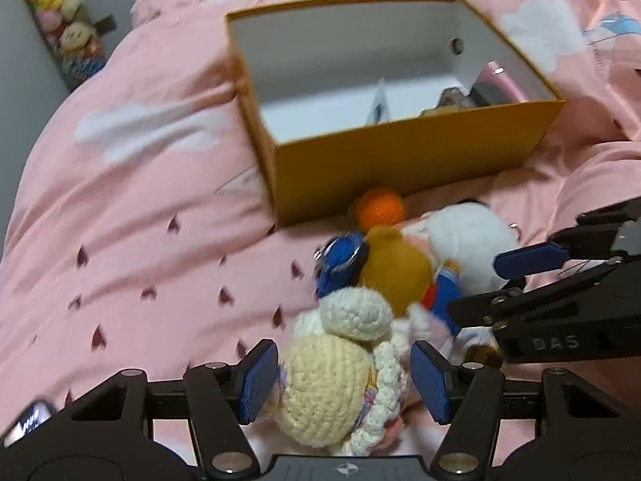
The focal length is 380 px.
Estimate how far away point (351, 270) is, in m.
0.23
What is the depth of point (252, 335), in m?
0.22
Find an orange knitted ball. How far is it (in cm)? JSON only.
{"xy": [380, 205], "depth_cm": 31.3}
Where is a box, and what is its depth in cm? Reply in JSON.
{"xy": [314, 65], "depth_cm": 43.3}
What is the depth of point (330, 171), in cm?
29.7
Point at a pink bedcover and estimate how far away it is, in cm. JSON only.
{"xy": [144, 254], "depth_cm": 23.1}
